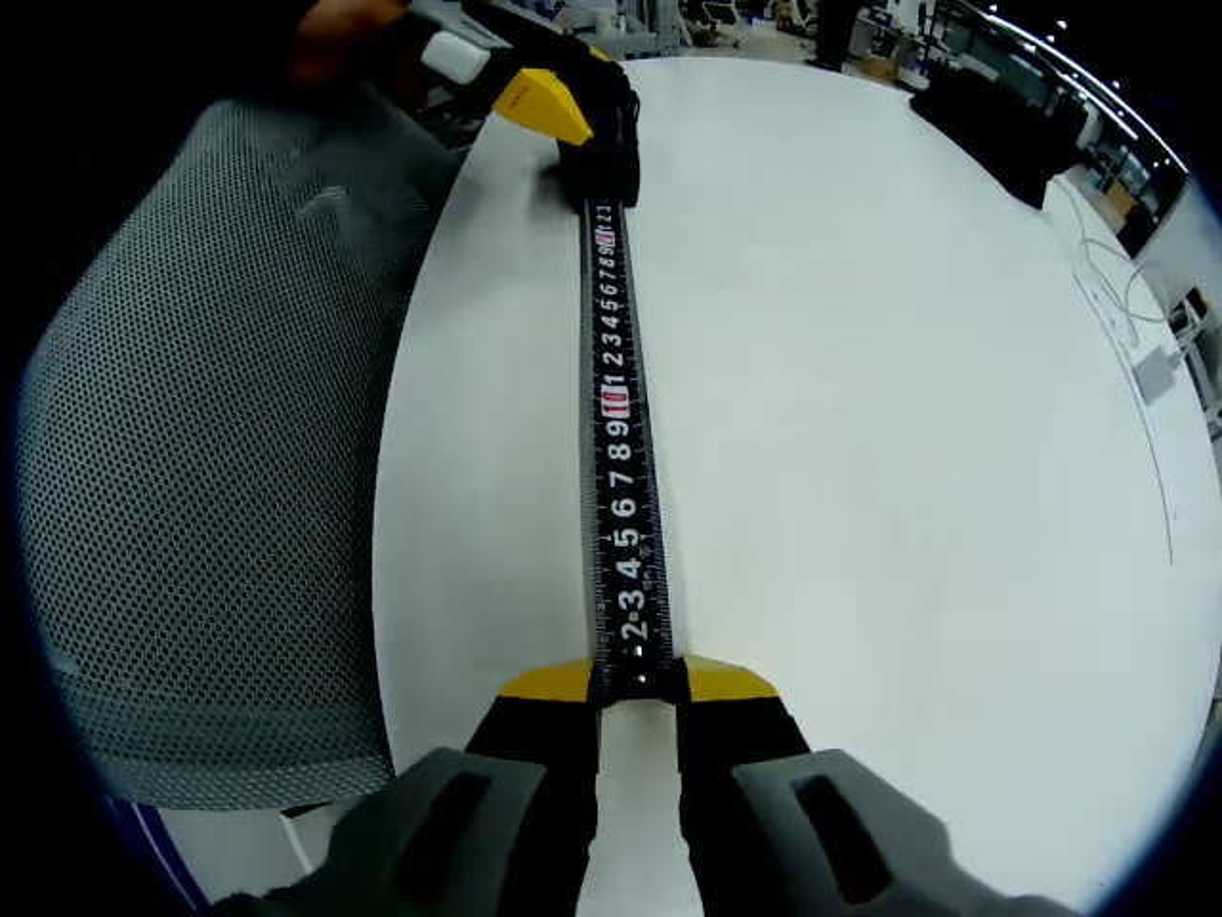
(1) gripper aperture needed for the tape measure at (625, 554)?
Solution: around 23 millimetres
